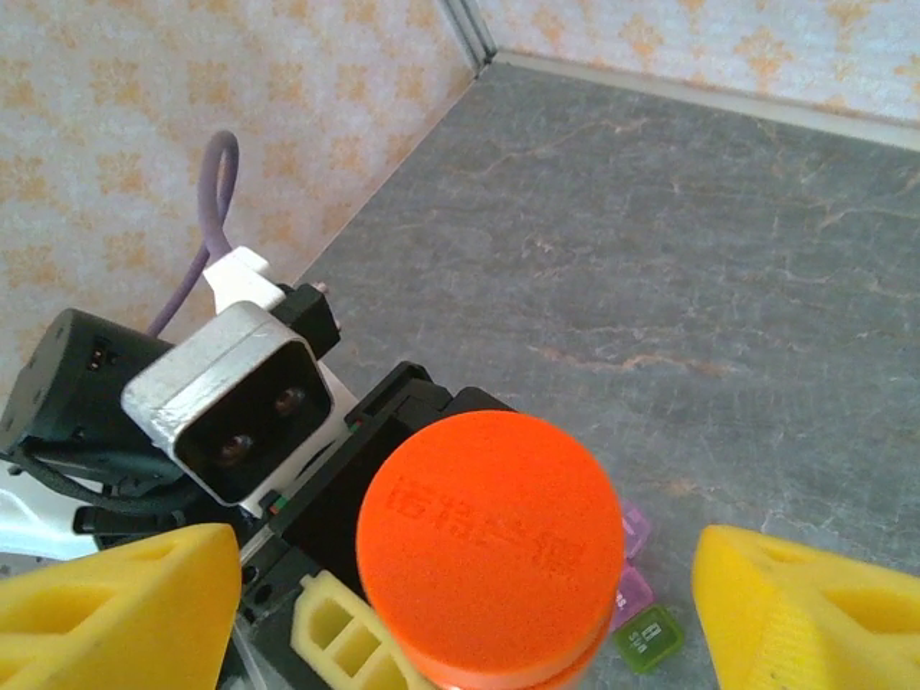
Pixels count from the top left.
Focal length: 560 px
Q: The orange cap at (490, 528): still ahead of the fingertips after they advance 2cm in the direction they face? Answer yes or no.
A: No.
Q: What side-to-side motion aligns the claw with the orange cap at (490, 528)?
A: Right 0.4cm.
